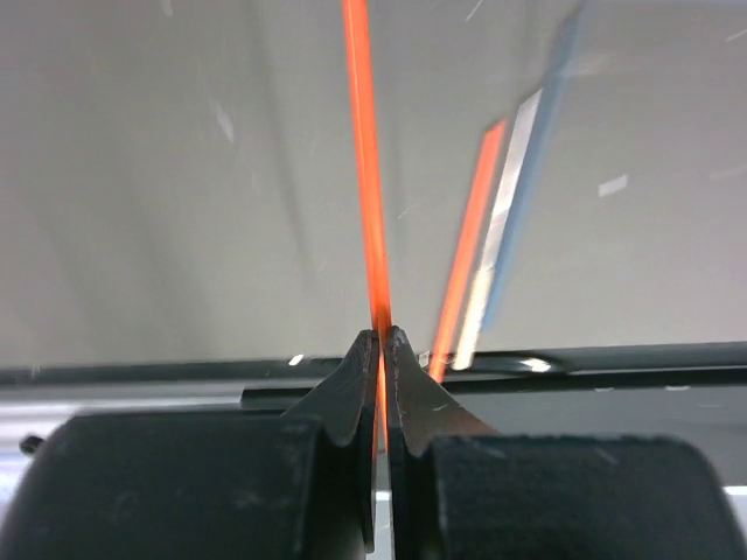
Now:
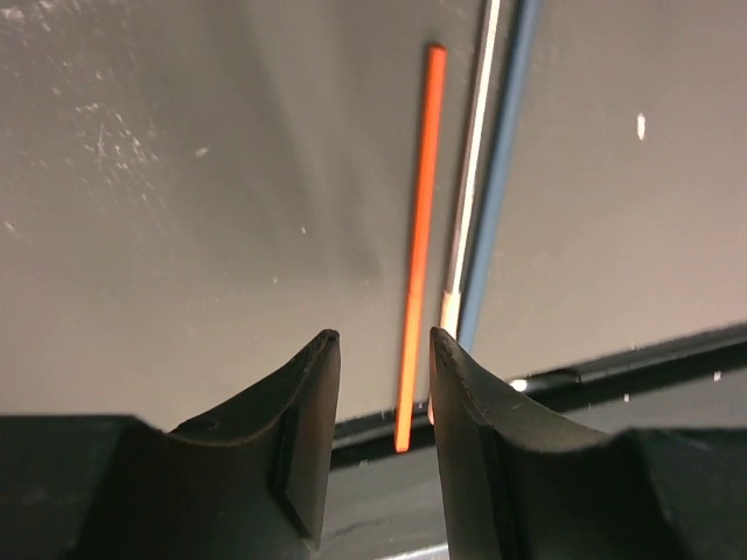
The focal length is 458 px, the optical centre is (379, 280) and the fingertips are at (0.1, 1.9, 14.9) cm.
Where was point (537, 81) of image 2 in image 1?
[554, 150]
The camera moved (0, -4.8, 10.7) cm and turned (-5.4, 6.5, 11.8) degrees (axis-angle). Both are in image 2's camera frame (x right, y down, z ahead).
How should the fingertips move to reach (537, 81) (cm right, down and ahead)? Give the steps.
In image 1: (554, 150)
Lens distortion: small
Without the rotation = (554, 150) rotated by (5.4, -6.5, -11.8) degrees = (468, 79)
Disparity in x = 468 - 537 = -69 px
Pixels from centre = 468 - 379 = 89 px
Depth = (focal length × move right - pixels from centre × move ahead) / disparity = (458 × 0 - 89 × 10.7) / (-69) = (0 - 952.3) / (-69) = -952.3 / (-69) = 13.8 cm
Right of the camera = (x - centre x) × depth / focal length = (537 - 379) × 13.8 / 458 = 4.8 cm
Down from the camera = (y - centre y) × depth / focal length = (81 - 280) × 13.8 / 458 = -6.0 cm
Offset = (right, down, depth) - fingertips = (4.8, -6.0, 13.8) - (0.1, 1.9, 14.9) = (4.7, -7.9, -1.1) cm
Would the fingertips close on that exact spot? no
